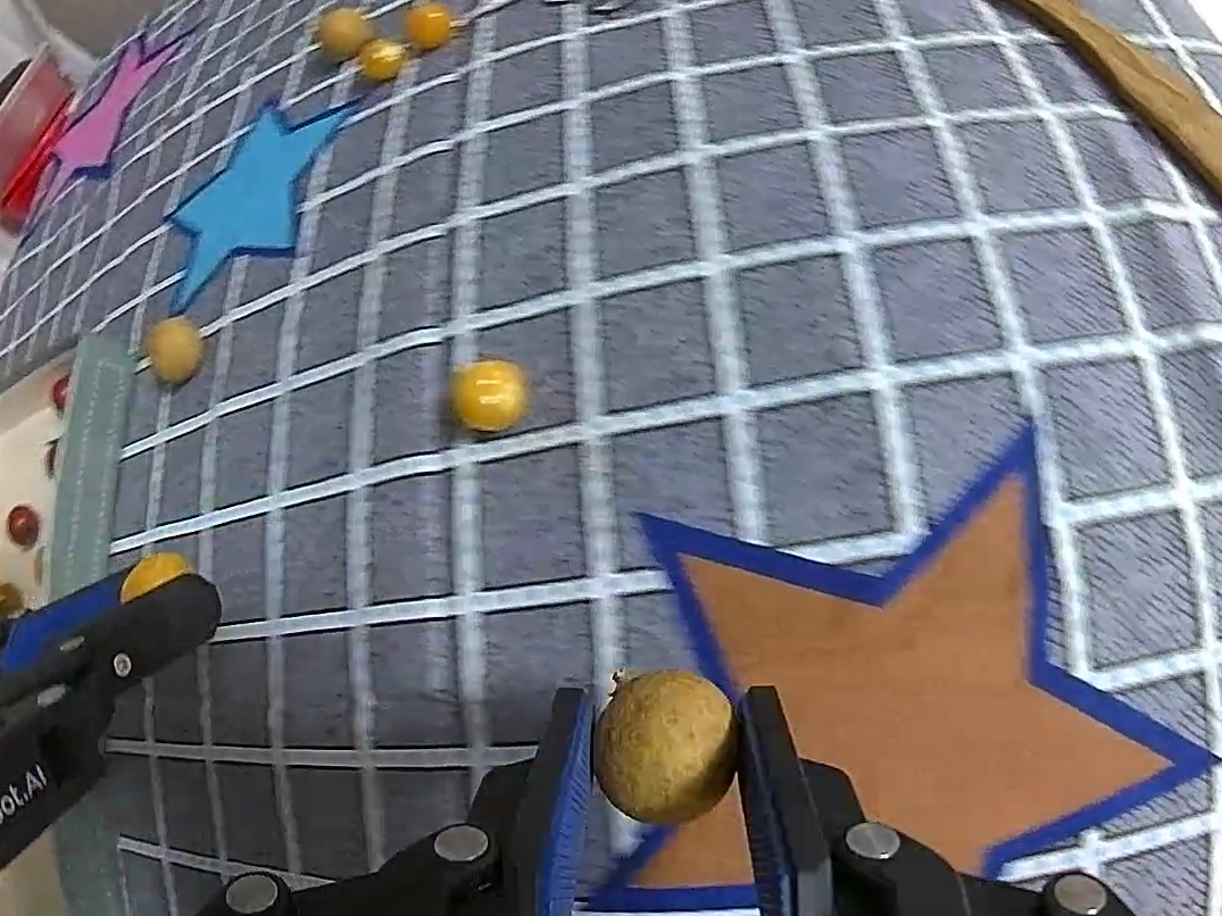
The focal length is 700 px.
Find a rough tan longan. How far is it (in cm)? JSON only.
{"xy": [668, 746], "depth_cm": 10.5}
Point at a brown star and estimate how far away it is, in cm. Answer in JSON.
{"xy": [919, 669], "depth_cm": 15.6}
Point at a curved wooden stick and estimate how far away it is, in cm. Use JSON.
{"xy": [1078, 33], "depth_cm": 16.5}
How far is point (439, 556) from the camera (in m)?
0.192
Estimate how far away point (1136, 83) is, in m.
0.157
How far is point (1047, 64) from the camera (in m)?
0.173
